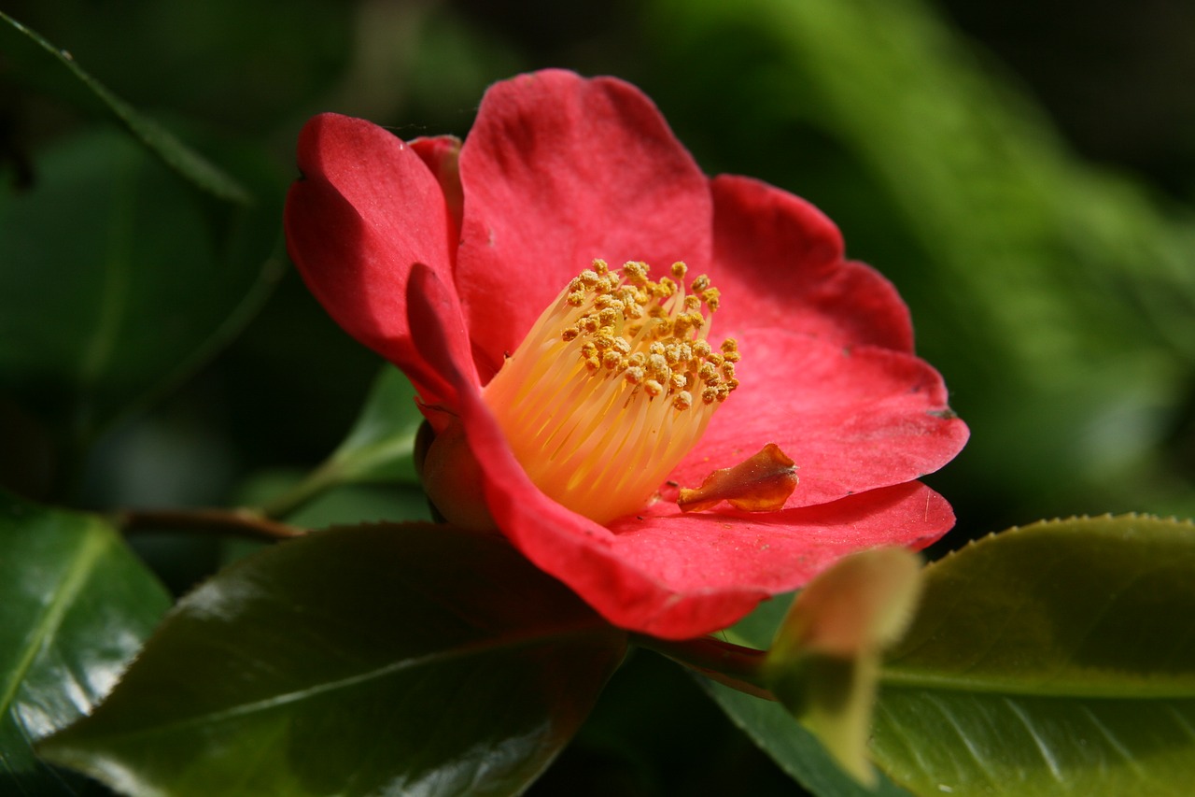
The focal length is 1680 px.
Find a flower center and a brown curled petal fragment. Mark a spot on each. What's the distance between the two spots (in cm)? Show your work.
Flower center: pixel (613, 387), depth: about 18.0 cm
Brown curled petal fragment: pixel (746, 484), depth: about 17.1 cm
Offset across the image: about 1.7 cm
Depth offset = 18.0 - 17.1 = 0.9 cm
Straight-line distance = sqrt(offset across the image^2 + depth offset^2) = sqrt(1.7^2 + 0.9^2) = 1.9 cm
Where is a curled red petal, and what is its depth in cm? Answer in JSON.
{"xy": [776, 538], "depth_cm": 16.2}
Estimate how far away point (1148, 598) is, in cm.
15.8
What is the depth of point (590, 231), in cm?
19.1
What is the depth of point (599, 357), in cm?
18.0
